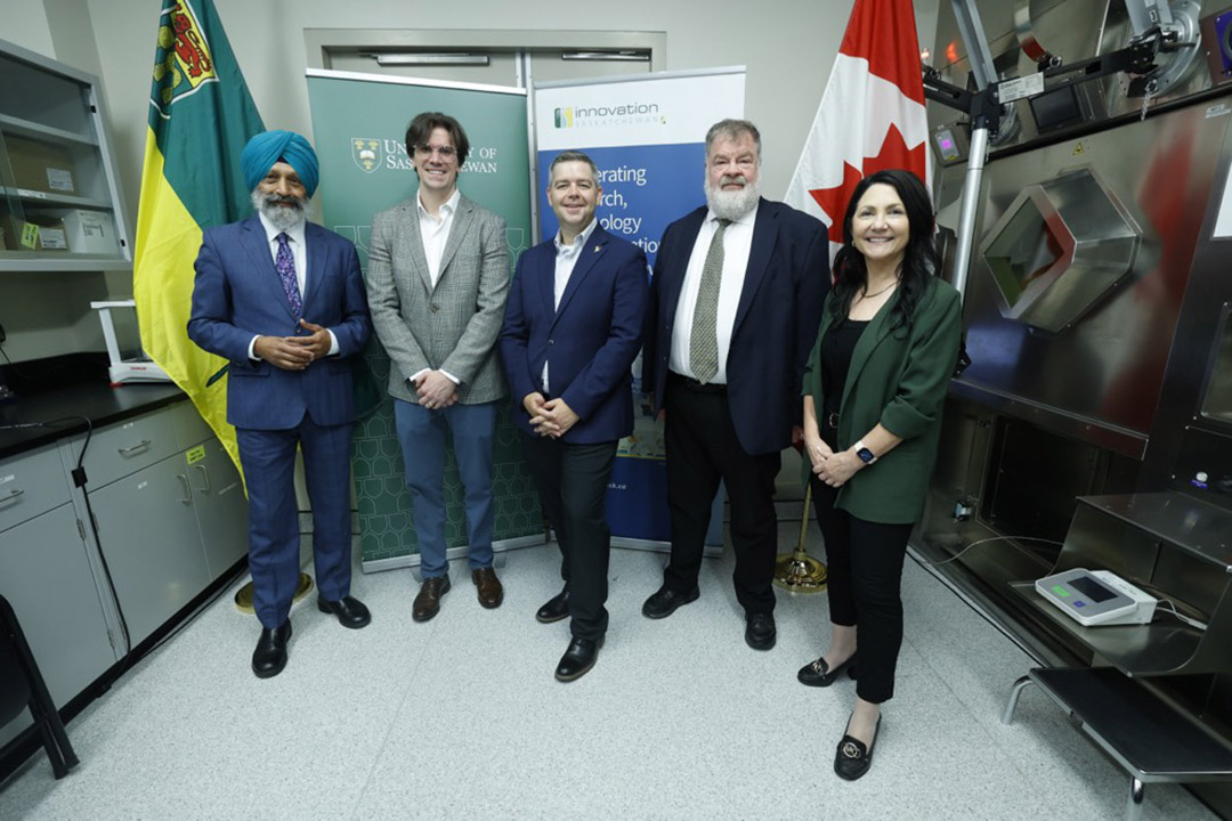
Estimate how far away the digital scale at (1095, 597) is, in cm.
153.9
